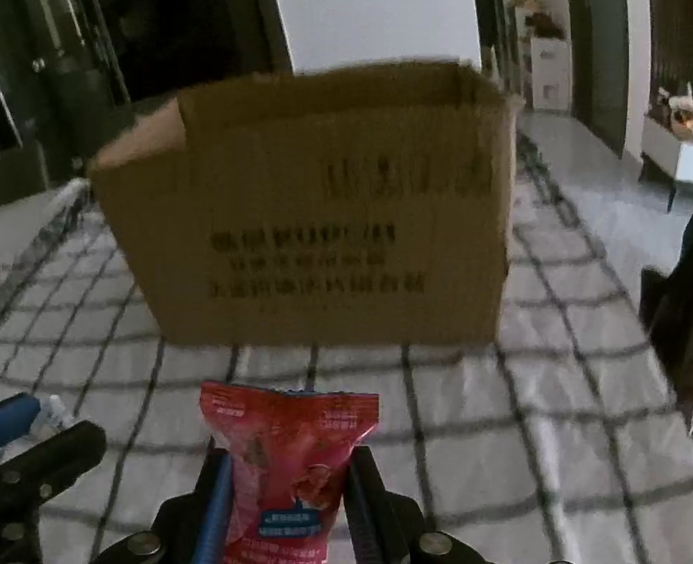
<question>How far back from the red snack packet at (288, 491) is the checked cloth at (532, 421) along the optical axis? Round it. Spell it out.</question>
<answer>Eleven centimetres.</answer>
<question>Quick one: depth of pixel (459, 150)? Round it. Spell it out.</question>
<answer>Twenty centimetres.</answer>
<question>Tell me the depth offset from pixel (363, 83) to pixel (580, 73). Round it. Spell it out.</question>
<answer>Two hundred forty-four centimetres.</answer>
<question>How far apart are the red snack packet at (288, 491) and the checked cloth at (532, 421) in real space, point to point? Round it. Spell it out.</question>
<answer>Sixteen centimetres.</answer>
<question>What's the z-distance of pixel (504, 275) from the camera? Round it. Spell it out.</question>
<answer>Twenty-four centimetres.</answer>
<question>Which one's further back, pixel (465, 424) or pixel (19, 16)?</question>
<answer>Pixel (19, 16).</answer>
